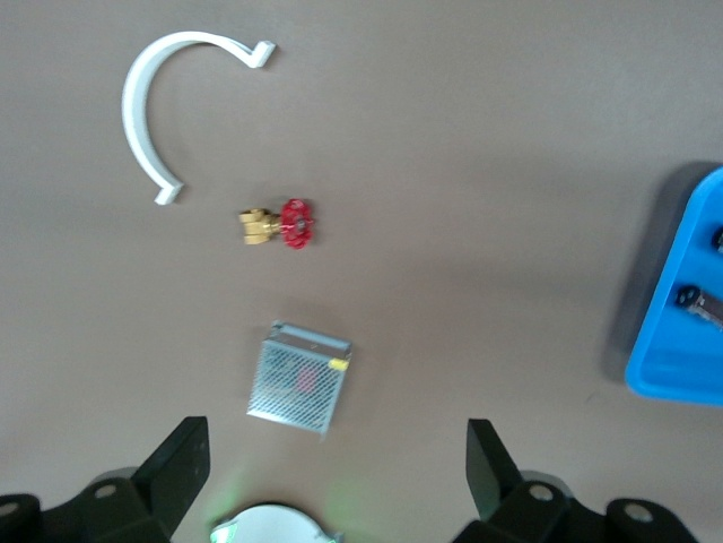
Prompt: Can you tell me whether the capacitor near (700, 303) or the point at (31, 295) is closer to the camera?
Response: capacitor near (700, 303)

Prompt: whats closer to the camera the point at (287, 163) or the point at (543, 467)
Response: point at (287, 163)

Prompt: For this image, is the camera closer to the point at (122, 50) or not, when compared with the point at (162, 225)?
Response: Yes.

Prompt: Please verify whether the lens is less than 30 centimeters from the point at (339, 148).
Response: No.

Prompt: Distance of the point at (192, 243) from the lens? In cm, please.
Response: 50.1

